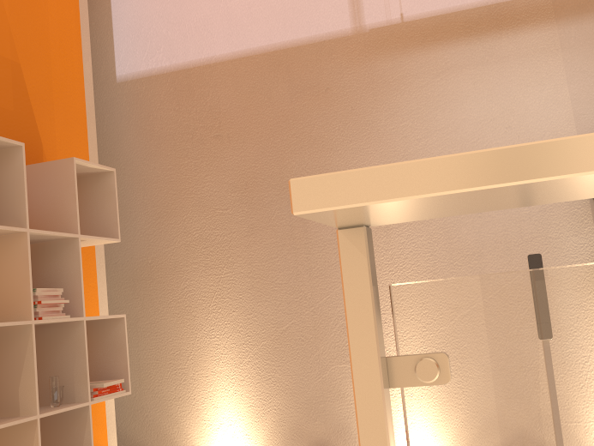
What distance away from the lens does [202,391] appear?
476cm

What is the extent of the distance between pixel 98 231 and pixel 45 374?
81 cm

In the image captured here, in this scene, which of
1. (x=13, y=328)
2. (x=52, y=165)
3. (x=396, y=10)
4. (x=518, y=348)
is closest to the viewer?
(x=518, y=348)

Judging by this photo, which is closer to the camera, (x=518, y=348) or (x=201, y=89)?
(x=518, y=348)

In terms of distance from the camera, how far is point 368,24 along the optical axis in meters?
4.63

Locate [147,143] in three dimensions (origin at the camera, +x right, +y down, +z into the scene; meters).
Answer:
(-0.99, -0.52, 5.02)

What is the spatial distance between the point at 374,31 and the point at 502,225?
1405mm

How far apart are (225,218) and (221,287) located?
438 mm

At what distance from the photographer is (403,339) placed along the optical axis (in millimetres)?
755

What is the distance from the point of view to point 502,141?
434 centimetres

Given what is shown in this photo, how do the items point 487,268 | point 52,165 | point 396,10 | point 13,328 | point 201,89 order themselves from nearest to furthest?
point 13,328, point 52,165, point 487,268, point 396,10, point 201,89

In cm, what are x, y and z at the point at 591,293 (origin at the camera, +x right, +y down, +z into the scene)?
(27, 7, 71)

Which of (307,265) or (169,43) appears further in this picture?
(169,43)

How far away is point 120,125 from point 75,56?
24.3 inches

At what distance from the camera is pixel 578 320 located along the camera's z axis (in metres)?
0.71

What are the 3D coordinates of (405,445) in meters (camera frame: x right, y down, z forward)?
(0.62, 1.27, 4.36)

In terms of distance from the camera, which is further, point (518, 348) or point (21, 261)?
point (21, 261)

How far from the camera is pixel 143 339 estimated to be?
4.91 metres

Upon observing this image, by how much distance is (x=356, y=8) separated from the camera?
15.3ft

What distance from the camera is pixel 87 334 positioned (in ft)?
13.4

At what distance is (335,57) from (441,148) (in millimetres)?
878

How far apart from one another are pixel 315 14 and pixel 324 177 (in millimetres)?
4323

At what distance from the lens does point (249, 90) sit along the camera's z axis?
4.83 metres
